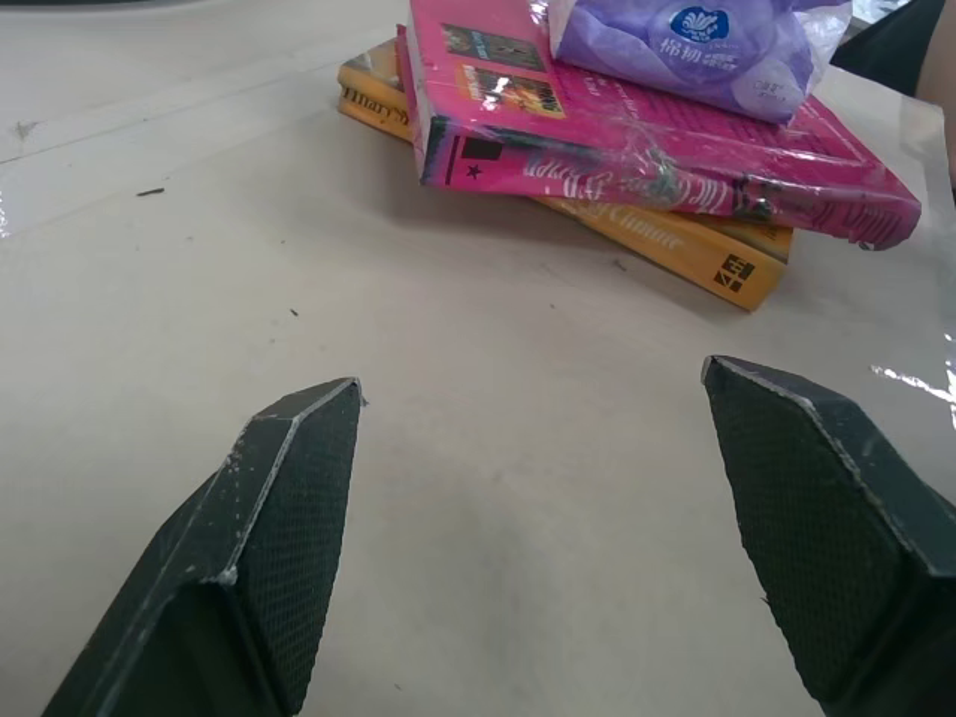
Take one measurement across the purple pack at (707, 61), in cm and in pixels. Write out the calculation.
True span ≈ 12.1 cm
Opposite edges: (566, 61), (828, 61)
Span in the image = 828 - 566 = 262 px
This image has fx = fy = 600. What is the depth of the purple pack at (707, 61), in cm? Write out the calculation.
Distance = focal length * true span / span in the image = 600 * 12.1 / 262 = 27.7 cm
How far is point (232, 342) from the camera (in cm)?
17.2
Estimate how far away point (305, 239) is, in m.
0.214
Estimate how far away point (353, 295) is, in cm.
19.9
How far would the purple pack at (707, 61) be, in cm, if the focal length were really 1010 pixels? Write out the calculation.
Distance = focal length * true span / span in the image = 1010 * 12.1 / 262 = 46.6 cm
